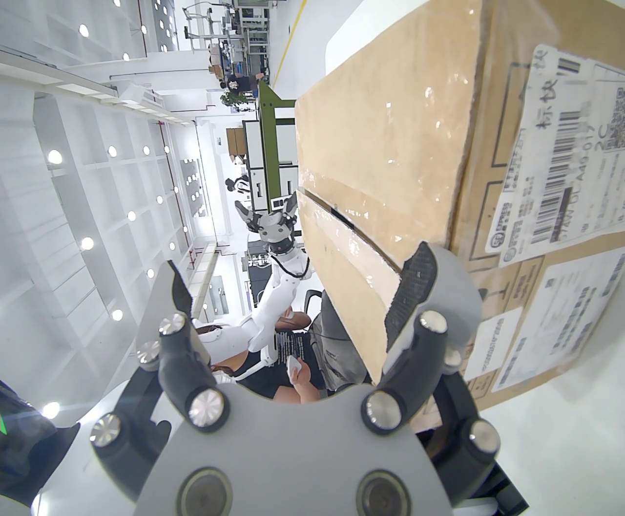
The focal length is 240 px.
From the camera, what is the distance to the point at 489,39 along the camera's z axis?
2.36 inches

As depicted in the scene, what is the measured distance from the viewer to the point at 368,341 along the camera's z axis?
192 millimetres

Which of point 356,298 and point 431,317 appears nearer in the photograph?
point 431,317

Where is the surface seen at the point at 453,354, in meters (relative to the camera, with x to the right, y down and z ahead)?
(0.050, 0.034, 0.072)

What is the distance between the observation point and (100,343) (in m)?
4.171

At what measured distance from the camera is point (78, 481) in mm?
279

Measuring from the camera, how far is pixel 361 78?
5.30 inches

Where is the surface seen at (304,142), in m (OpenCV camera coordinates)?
(0.004, -0.141, 0.305)

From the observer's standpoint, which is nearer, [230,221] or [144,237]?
[144,237]

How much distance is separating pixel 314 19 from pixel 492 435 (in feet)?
11.019

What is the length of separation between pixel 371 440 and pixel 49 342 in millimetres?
5600

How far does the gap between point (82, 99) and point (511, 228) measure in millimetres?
6441

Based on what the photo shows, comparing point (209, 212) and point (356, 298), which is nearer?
point (356, 298)

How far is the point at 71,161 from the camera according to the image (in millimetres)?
3905

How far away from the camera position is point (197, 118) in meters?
6.170

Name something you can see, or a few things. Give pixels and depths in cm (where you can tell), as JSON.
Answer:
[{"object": "shipping label", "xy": [561, 194]}, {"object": "box", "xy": [391, 145], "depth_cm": 11.9}]

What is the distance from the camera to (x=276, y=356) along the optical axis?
3.286 feet

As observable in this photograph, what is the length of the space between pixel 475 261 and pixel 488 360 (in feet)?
0.259
